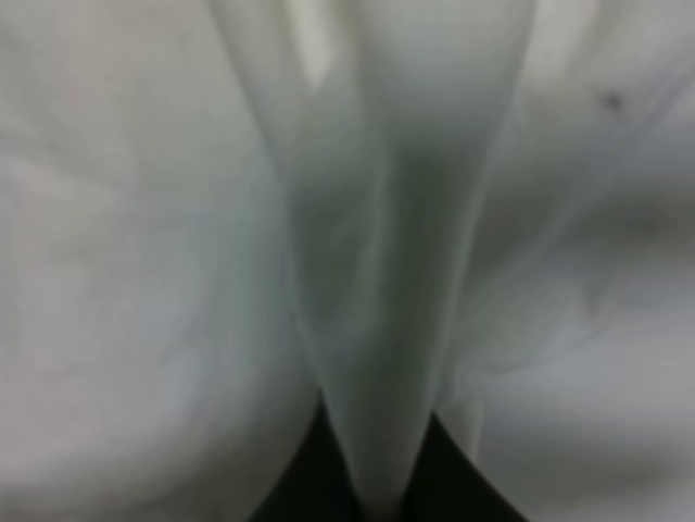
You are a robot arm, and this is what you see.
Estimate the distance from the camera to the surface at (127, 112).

Approx. 0.114 meters.

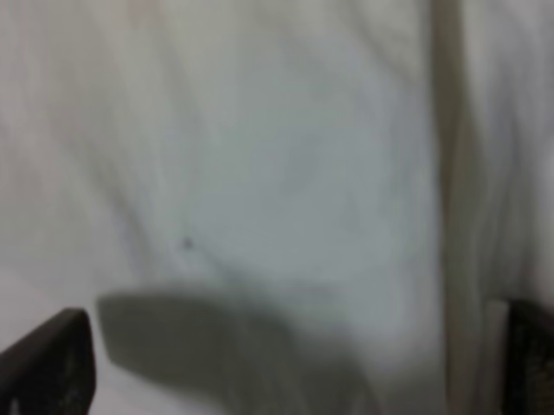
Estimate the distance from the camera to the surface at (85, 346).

Approx. 0.114 meters.

